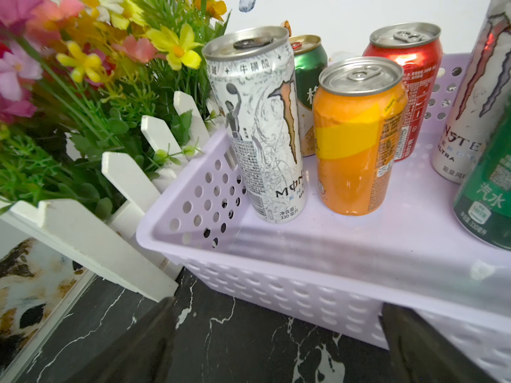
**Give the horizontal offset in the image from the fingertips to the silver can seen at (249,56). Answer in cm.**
1.9 cm left

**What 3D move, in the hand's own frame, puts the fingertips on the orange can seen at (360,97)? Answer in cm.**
5.2 cm right, 7.3 cm up, 9.1 cm forward

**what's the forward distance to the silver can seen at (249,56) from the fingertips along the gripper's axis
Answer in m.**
~0.079 m

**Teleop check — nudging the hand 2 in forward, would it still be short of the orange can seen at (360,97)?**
yes

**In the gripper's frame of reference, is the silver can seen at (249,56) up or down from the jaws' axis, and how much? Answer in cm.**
9.5 cm up

